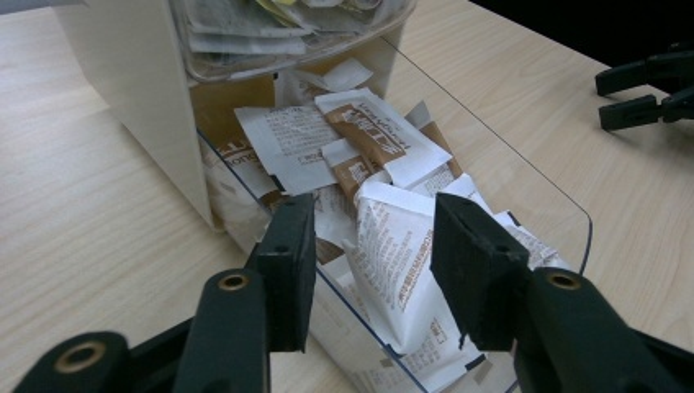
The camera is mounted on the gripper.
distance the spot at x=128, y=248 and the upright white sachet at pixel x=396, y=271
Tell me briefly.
I get 6 inches.
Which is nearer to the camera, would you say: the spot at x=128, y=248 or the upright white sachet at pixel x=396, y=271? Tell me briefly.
That would be the upright white sachet at pixel x=396, y=271.
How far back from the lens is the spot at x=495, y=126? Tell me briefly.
Roughly 12 inches from the viewpoint.
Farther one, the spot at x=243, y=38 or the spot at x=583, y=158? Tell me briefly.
The spot at x=583, y=158, by depth.
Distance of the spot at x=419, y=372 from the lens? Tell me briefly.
That's 6 inches.
